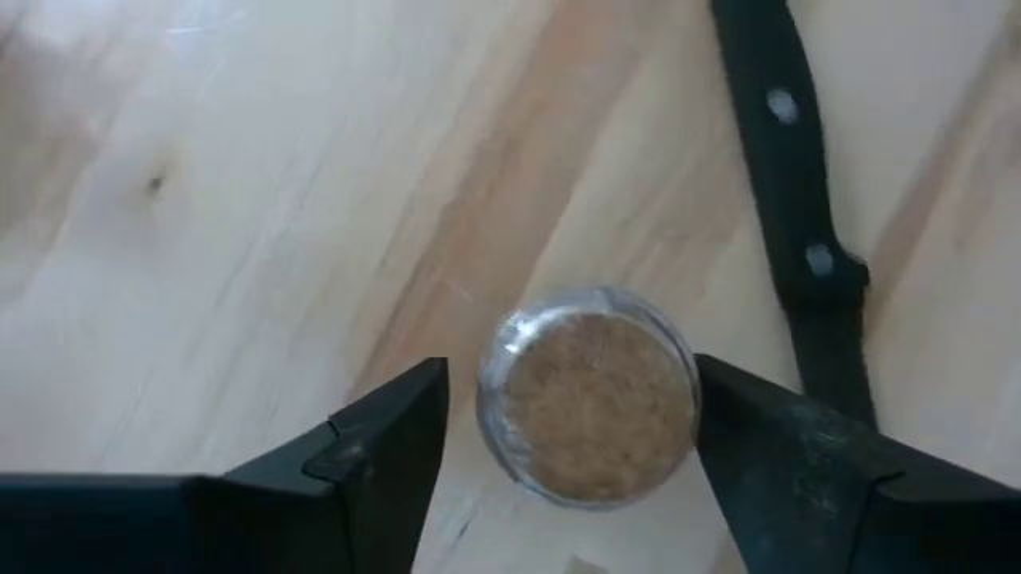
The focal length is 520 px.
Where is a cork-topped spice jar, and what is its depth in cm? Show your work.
Pixel: (586, 377)
Edges: (477, 397), (697, 397)
Apparent size = 697 − 477 = 220 px
Real size ≈ 3.7 cm
Depth = focal length × real size / apparent size = 520 × 3.7 / 220 = 8.7 cm
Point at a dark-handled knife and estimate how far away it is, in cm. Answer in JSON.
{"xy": [820, 276], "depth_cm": 12.6}
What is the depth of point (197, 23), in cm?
15.2
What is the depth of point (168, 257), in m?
0.15
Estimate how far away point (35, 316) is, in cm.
15.0
